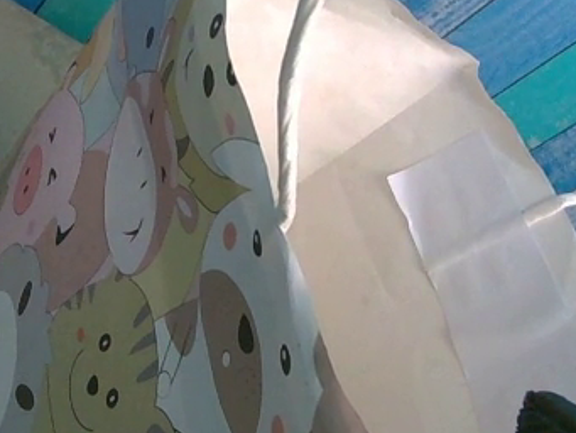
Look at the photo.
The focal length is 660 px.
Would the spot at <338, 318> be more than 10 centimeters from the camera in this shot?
yes
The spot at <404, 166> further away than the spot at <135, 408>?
yes
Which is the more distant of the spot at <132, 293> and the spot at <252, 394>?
The spot at <132, 293> sits farther back.
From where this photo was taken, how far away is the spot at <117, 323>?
Roughly 15.3 centimeters.
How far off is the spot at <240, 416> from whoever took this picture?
11.4 centimeters, roughly.
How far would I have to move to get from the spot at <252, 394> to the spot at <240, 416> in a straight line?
My estimate is 0.5 centimeters.
